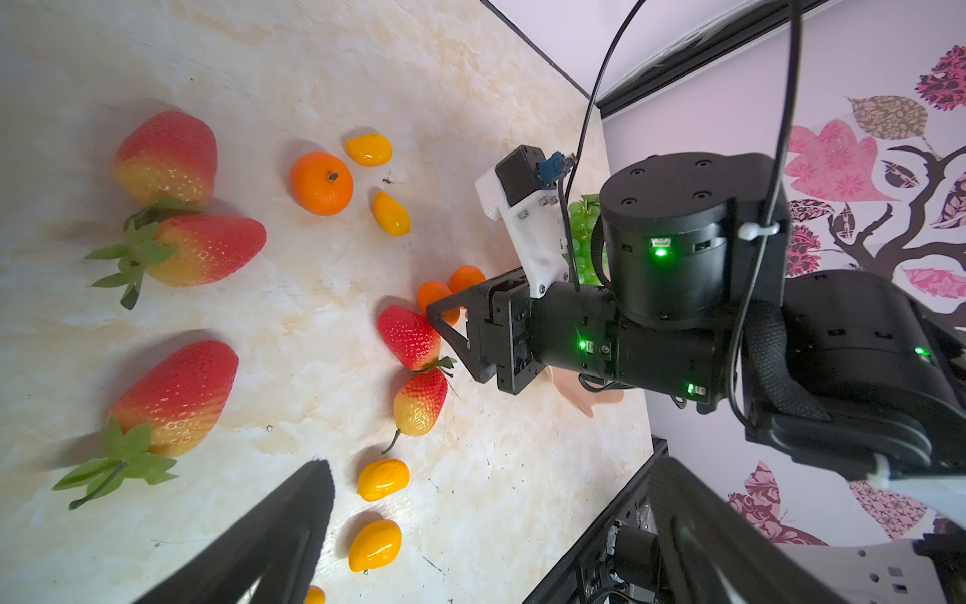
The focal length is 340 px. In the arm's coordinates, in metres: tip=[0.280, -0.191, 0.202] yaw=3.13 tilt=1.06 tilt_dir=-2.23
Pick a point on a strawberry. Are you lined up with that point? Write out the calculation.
Strawberry: pixel (166, 160)
Going straight down, the gripper lands at: (276, 437)
Error right in the picture ~ -0.083 m
Error up in the picture ~ 0.132 m
Picture right, in the arm's axes = (cos(yaw), sin(yaw)) = (cos(3.13), sin(3.13)) = (-1.000, 0.012)
Picture up, in the arm's axes = (-sin(yaw), cos(yaw)) = (-0.012, -1.000)
Move = error right * picture right + error up * picture up = -0.083 * (-1.000, 0.012) + 0.132 * (-0.012, -1.000) = (0.081, -0.133) m
New position = tip + move = (0.280, -0.191) + (0.081, -0.133) = (0.361, -0.324) m
Distance to move = sqrt(0.081**2 + (-0.133)**2) = 0.156 m
Lined up (within 0.02 m)? 0.156 >= 0.02, so no
